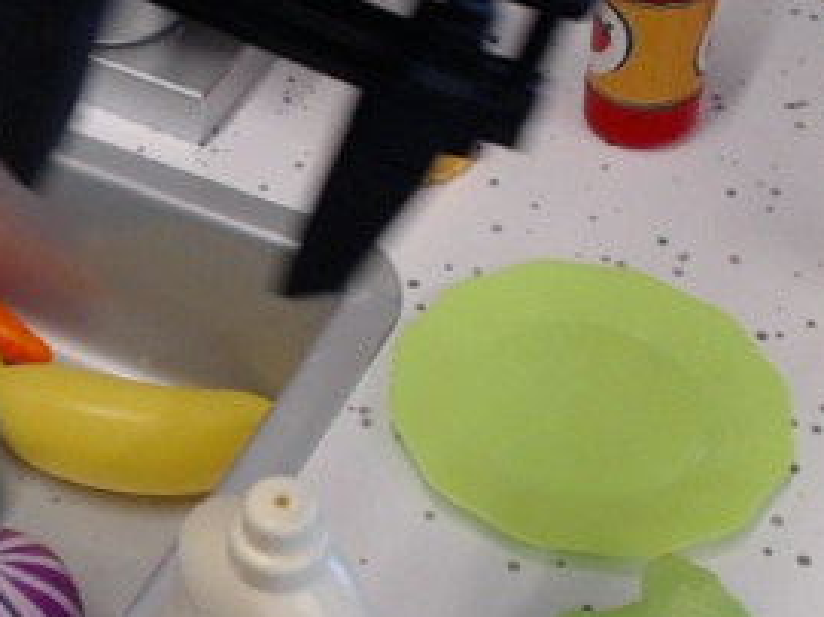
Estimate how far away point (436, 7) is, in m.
0.277
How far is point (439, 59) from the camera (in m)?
0.274
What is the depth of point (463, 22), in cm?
27.6
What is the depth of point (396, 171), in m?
0.284
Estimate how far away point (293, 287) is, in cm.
30.4
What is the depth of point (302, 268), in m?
0.301
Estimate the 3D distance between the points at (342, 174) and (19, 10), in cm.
5.6
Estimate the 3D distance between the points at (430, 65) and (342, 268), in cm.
4.0
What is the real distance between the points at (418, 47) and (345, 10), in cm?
1.5
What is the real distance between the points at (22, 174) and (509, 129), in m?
0.080
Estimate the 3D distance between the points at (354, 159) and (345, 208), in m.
0.009
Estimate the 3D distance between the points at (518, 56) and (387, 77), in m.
0.022
